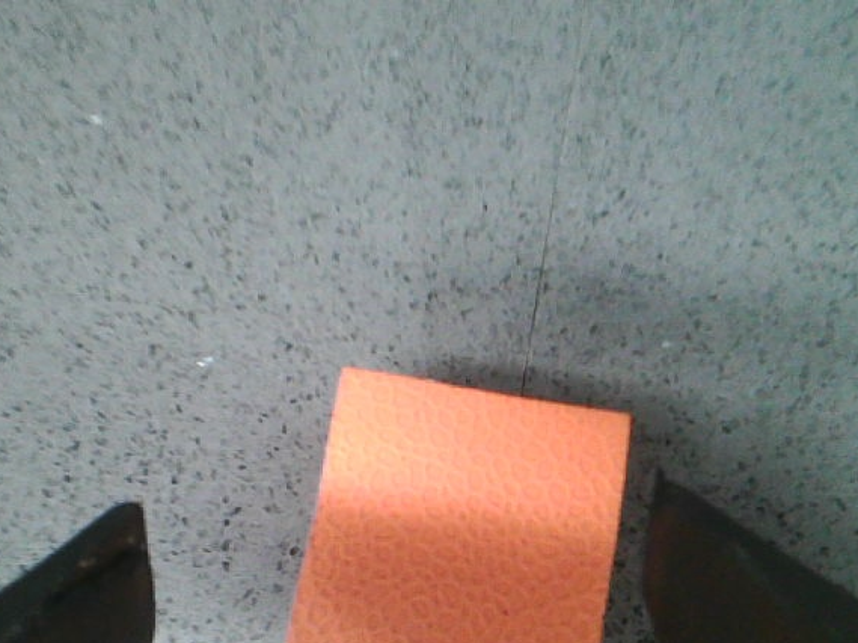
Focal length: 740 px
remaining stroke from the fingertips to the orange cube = 22 millimeters.
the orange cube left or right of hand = Right.
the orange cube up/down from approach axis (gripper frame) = Down 24 millimeters.
